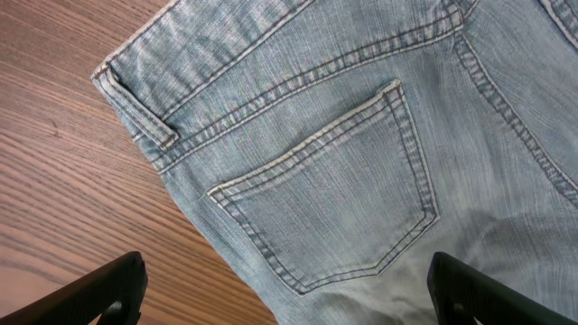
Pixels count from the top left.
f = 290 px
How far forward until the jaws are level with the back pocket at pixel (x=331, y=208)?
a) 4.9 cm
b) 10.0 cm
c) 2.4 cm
b
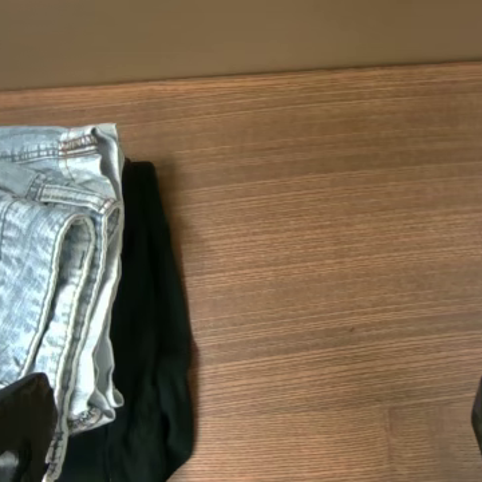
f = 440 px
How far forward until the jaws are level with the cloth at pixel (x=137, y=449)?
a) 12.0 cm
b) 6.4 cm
a
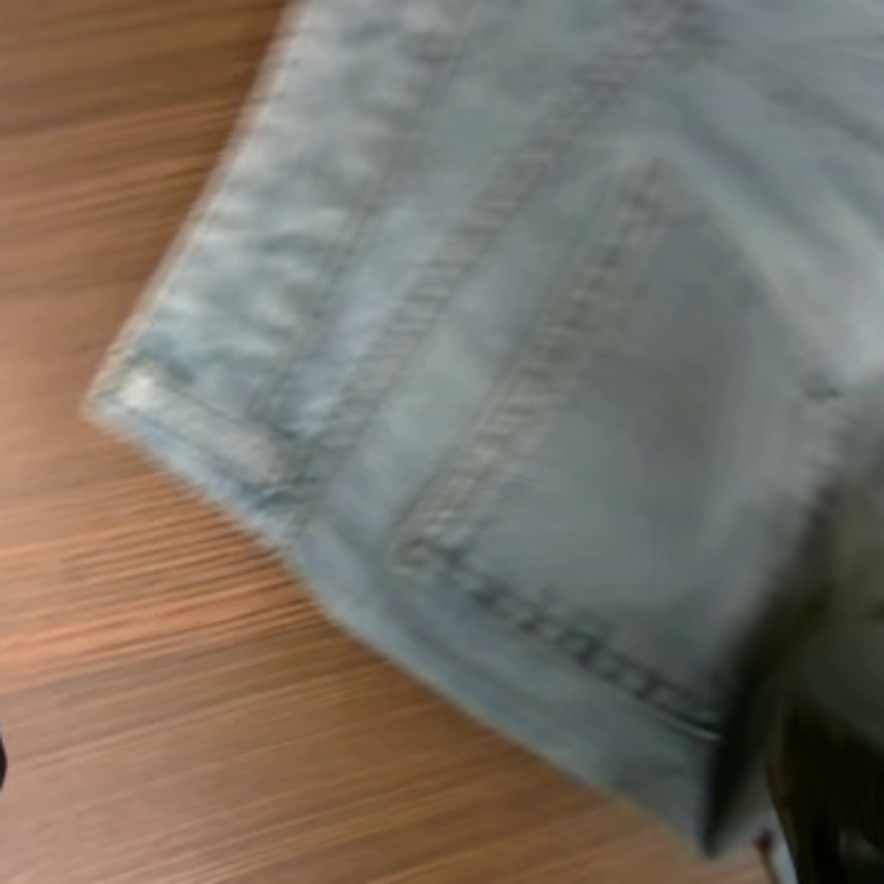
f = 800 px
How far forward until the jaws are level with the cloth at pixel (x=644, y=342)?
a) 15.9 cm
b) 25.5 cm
a
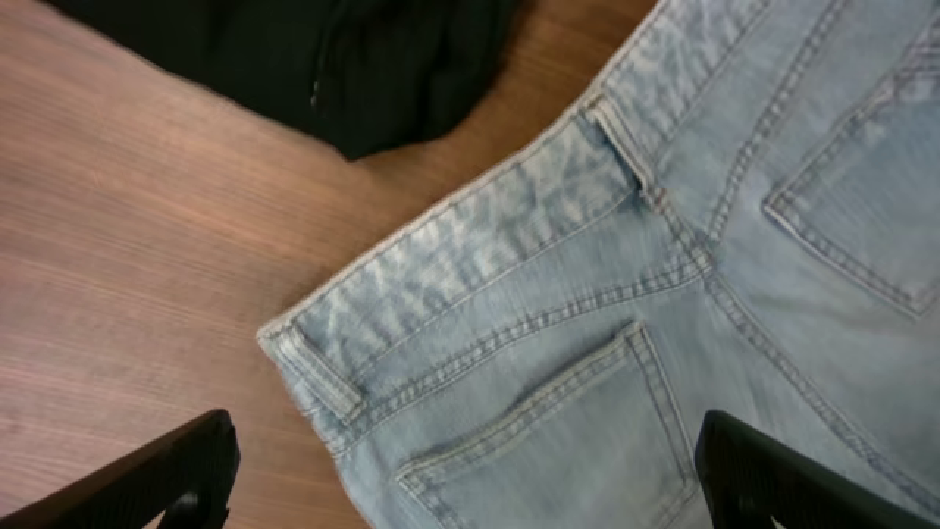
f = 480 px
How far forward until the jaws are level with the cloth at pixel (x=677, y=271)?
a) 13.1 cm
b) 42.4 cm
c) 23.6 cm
a
